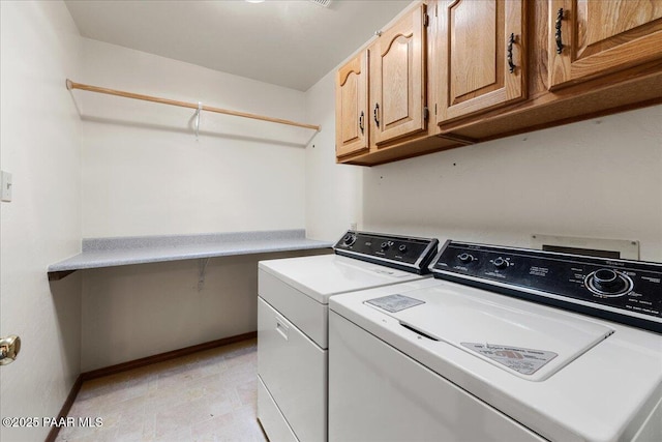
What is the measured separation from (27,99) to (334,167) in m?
1.83

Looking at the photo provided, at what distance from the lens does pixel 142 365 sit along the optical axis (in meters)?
2.16

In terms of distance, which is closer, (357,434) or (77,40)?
(357,434)

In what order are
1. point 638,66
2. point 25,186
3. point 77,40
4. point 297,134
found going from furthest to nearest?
point 297,134, point 77,40, point 25,186, point 638,66

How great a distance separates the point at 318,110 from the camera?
2691 millimetres

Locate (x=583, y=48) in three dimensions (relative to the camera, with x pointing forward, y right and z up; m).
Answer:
(0.75, 0.69, 0.47)

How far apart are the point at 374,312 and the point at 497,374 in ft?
1.15

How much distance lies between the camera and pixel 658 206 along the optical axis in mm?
854

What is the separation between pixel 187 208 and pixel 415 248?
1929 millimetres

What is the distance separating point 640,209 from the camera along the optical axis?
886 millimetres

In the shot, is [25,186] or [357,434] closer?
[357,434]

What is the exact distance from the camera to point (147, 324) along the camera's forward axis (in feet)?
7.23

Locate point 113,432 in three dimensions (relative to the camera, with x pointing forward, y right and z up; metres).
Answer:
(1.52, -1.21, -1.17)

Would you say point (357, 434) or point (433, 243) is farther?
point (433, 243)

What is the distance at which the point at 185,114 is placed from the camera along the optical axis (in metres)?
2.31

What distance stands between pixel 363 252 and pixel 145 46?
226 centimetres

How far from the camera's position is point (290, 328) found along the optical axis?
1183mm

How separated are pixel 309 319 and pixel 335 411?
1.00 ft

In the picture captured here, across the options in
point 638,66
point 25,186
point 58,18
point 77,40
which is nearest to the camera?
point 638,66

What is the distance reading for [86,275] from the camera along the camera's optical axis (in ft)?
6.58

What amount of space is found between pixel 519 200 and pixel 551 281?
443 mm

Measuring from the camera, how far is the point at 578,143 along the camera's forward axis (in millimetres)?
1015

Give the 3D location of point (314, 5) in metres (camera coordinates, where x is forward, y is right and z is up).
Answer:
(1.68, -0.10, 1.32)
